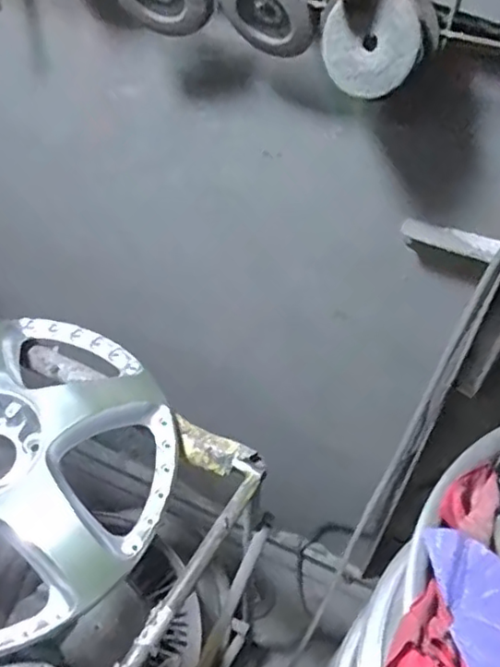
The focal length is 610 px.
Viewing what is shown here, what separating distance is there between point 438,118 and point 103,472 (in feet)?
3.32

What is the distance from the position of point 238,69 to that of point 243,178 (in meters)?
0.15

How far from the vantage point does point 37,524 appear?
616 mm

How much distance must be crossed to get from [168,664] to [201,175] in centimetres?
73.4

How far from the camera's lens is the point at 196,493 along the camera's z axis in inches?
45.14

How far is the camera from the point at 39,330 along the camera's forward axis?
2.592 feet

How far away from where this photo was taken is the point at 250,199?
2.658ft

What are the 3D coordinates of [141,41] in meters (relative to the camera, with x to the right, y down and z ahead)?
(-0.114, -0.305, 0.665)

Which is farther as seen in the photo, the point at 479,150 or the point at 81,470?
the point at 81,470

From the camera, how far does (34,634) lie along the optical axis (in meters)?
0.55

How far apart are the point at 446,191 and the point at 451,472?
297 millimetres

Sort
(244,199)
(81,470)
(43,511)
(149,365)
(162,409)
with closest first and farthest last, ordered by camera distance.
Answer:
(43,511) → (162,409) → (244,199) → (149,365) → (81,470)

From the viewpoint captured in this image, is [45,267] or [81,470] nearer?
[45,267]

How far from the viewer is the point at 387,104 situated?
2.029ft

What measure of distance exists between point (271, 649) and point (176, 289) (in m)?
0.73

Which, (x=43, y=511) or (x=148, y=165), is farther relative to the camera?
(x=148, y=165)

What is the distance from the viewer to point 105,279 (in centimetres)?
98.9

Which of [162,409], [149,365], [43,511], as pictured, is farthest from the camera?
[149,365]

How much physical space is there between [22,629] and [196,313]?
571 mm

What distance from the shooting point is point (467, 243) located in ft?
2.16

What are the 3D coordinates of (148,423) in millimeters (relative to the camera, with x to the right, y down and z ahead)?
(-116, 104, 697)

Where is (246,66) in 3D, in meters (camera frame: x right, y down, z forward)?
(-0.003, -0.276, 0.655)

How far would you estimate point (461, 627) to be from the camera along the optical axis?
1.584 feet
